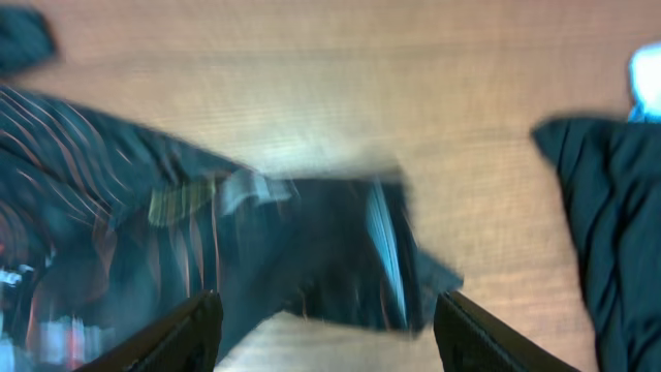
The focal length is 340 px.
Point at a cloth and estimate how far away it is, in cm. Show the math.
Location: (602, 153)
Edge pixels: (596, 118), (596, 346)
Size in the image = 346 - 118 = 228 px
Physical size ≈ 18.8 cm
Depth = focal length · physical size / size in the image = 340 · 18.8 / 228 = 28.0 cm
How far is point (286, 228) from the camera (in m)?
0.254
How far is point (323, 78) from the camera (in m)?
0.290
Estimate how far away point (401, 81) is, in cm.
29.5
